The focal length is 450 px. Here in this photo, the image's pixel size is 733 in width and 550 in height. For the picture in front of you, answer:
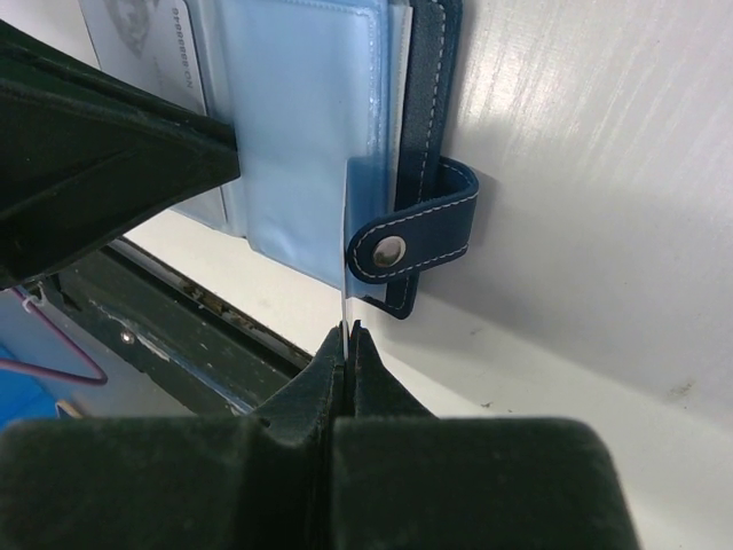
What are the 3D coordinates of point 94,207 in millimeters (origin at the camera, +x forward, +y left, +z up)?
(142, 88, 22)

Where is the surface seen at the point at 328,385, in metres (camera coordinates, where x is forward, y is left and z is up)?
(0.095, 0.009, -0.023)

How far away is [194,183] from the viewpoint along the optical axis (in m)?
0.156

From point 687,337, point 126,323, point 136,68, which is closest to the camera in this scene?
point 687,337

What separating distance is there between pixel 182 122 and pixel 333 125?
0.055 metres

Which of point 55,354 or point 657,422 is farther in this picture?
point 55,354

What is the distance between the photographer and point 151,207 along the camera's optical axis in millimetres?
153

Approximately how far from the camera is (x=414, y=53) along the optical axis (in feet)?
0.361

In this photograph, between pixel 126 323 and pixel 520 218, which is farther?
pixel 126 323

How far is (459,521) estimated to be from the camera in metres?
0.029

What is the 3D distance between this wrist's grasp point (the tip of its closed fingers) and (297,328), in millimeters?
76

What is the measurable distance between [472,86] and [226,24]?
7.7cm

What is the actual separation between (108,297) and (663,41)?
361 millimetres

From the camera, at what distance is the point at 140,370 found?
0.378m

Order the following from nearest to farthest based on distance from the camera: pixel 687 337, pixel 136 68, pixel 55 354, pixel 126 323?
pixel 687 337, pixel 136 68, pixel 126 323, pixel 55 354

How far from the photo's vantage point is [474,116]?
118 millimetres

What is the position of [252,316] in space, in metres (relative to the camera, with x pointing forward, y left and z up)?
(0.236, 0.061, -0.021)

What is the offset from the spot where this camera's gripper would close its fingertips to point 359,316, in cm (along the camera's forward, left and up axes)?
(3.8, -0.2, 0.3)

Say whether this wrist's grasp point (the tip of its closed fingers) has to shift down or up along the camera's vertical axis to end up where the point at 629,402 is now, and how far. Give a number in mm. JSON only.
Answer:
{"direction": "down", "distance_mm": 19}

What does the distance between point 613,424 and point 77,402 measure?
0.671 metres

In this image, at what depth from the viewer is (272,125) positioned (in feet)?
0.469

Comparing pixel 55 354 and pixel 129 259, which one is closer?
pixel 129 259

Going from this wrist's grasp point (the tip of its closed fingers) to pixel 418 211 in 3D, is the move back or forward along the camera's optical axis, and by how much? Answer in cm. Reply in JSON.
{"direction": "back", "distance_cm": 3.4}

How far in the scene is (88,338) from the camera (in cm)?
41.6

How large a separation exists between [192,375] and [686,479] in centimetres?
28.5

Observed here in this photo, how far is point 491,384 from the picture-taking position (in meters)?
0.166

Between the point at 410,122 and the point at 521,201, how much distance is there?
1.46 inches
